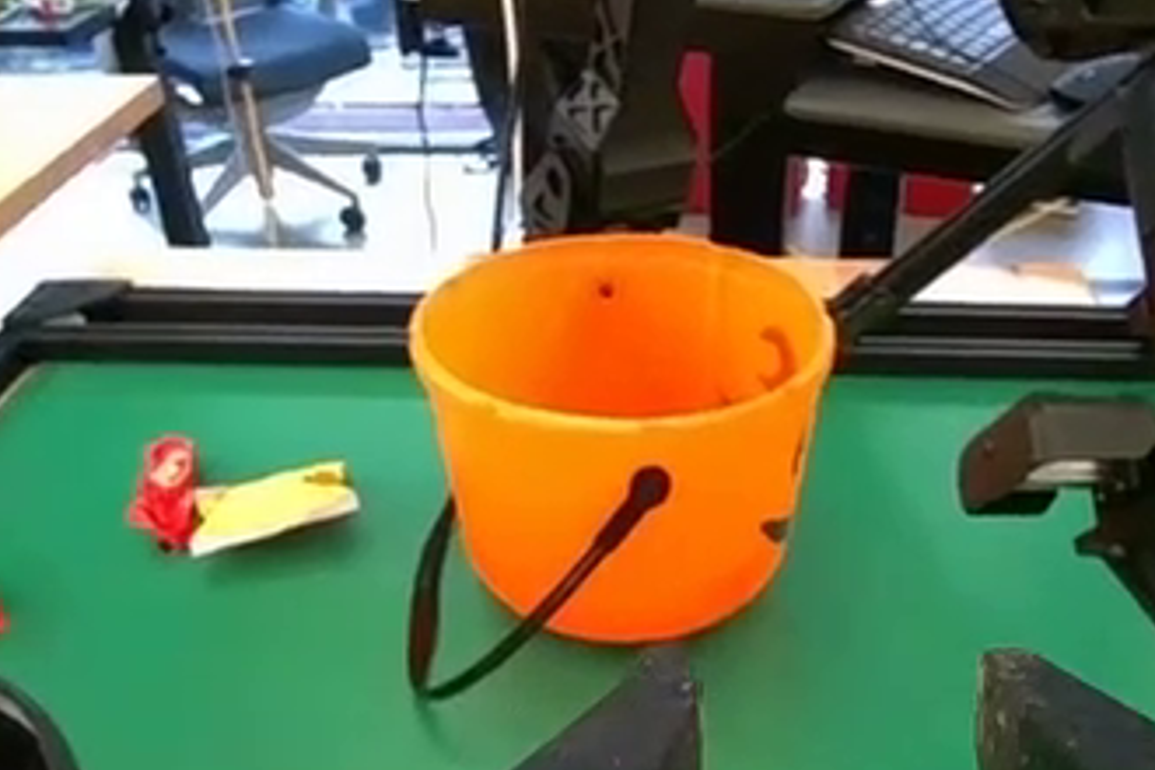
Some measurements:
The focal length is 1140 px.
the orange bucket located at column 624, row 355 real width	6 inches.
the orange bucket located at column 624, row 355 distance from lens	23 inches.
